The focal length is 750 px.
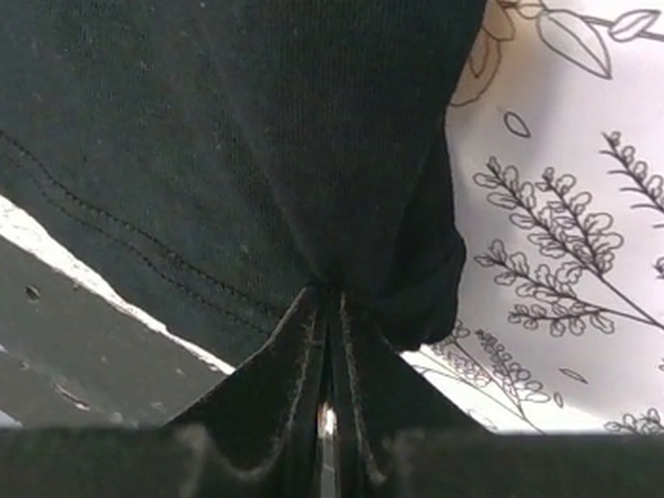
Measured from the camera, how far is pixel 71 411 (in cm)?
27.1

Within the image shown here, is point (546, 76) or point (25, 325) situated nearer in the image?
point (546, 76)

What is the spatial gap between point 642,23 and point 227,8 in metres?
0.056

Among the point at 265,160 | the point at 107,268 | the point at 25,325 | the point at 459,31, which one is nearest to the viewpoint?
the point at 459,31

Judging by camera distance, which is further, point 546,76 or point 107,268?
point 107,268

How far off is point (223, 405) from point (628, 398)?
0.256ft

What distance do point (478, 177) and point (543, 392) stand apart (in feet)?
0.156

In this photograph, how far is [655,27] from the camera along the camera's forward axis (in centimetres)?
9.1

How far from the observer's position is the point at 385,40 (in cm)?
9.9

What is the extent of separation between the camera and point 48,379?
10.39 inches

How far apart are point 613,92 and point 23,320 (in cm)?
20.7

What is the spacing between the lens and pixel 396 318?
130 millimetres

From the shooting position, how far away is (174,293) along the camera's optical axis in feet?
0.579

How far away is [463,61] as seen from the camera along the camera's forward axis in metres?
0.103

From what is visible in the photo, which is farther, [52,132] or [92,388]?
[92,388]

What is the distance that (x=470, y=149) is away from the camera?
116mm

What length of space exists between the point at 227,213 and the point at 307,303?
0.096 feet

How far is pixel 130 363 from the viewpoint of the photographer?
225 mm

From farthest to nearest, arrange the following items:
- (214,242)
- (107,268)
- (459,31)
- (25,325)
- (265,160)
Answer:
(25,325), (107,268), (214,242), (265,160), (459,31)

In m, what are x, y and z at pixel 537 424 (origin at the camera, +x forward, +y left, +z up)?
(0.148, -0.040, -0.034)

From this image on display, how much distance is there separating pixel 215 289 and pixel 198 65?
0.179 ft

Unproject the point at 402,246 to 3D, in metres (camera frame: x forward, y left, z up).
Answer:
(0.124, -0.012, 0.001)

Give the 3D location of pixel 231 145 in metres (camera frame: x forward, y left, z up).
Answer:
(0.137, 0.019, 0.019)
